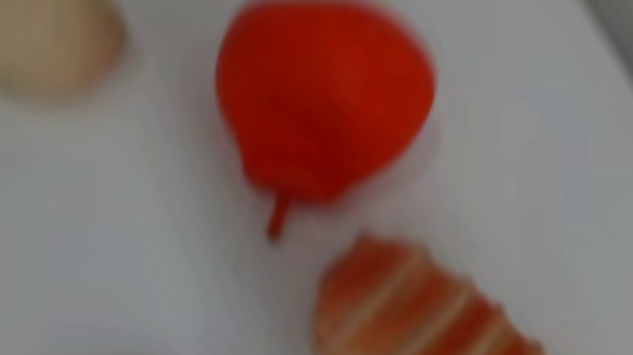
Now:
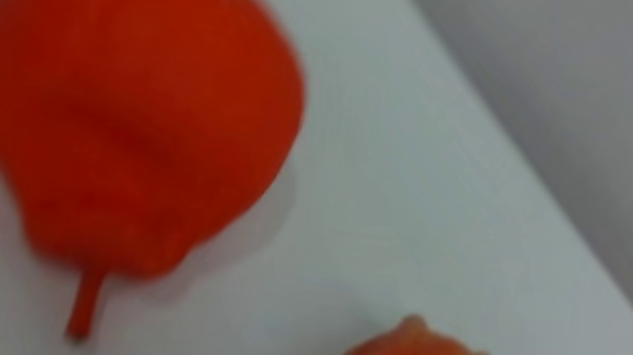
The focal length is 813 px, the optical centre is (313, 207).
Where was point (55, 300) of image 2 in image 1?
[261, 212]
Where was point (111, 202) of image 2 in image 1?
[296, 153]
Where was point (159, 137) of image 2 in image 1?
[327, 112]
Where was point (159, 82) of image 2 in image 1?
[327, 77]
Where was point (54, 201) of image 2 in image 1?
[262, 150]
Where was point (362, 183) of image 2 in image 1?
[496, 136]
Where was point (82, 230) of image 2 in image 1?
[278, 170]
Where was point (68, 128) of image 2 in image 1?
[271, 103]
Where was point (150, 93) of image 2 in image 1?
[321, 84]
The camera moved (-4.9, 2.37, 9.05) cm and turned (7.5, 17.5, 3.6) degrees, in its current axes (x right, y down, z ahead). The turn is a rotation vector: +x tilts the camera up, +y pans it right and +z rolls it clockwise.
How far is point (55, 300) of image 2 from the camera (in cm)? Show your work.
Same point in image 1: (261, 212)
Lens distortion: small
Without the rotation = (261, 212) rotated by (-7.5, -17.5, -3.6) degrees = (0, 336)
Shift in x = 0 - 55 = -55 px
Pixels from centre = 0 - 313 = -313 px
Depth = (focal length × move right - pixels from centre × move ahead) / shift = (813 × (-4.9) - (-313) × 9.05) / (-55) = (-3983.7 - (-2832.65)) / (-55) = -1151.05 / (-55) = 20.9 cm
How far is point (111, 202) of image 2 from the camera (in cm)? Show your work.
Same point in image 1: (296, 153)
Lens distortion: small
Without the rotation = (296, 153) rotated by (-7.5, -17.5, -3.6) degrees = (37, 270)
Shift in x = 37 - 111 = -74 px
Pixels from centre = 37 - 313 = -276 px
Depth = (focal length × move right - pixels from centre × move ahead) / shift = (813 × (-4.9) - (-276) × 9.05) / (-74) = (-3983.7 - (-2497.8)) / (-74) = -1485.9 / (-74) = 20.1 cm
